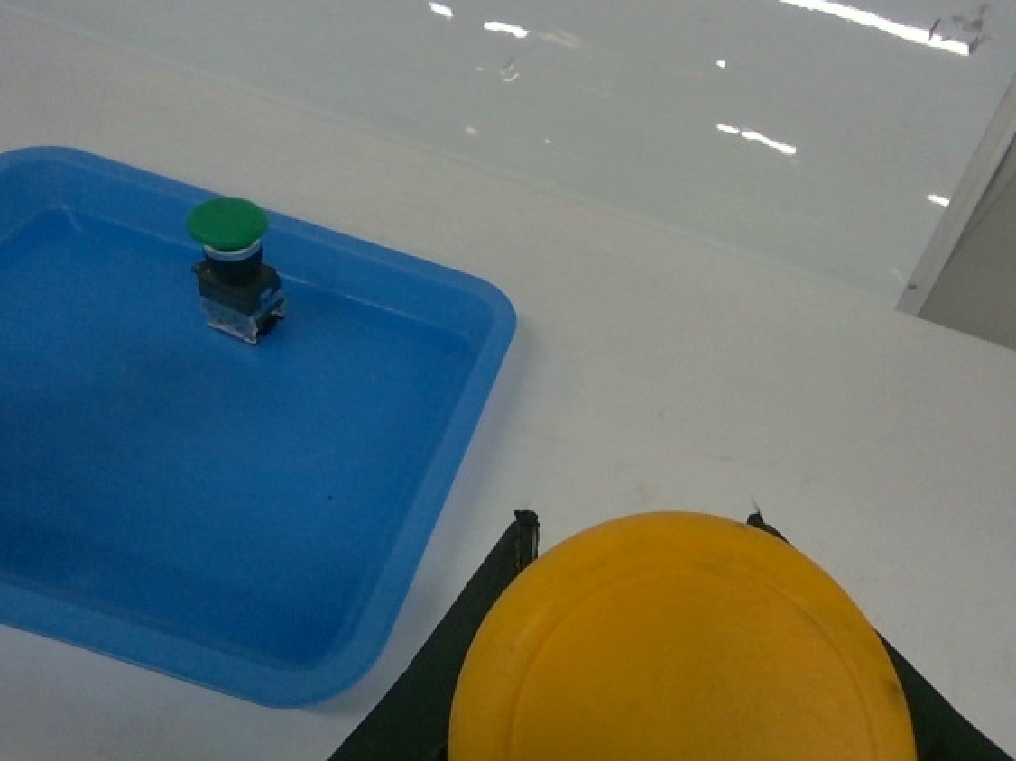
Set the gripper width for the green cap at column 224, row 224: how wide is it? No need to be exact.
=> The span of the green cap at column 224, row 224 from edge to edge is 37 mm.
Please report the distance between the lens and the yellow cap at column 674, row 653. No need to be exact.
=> The yellow cap at column 674, row 653 appears at a camera distance of 65 mm.
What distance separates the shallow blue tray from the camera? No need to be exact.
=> The distance from the camera to the shallow blue tray is 340 mm.
